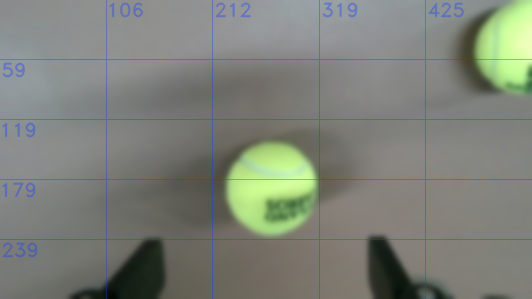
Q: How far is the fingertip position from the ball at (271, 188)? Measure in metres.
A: 0.07
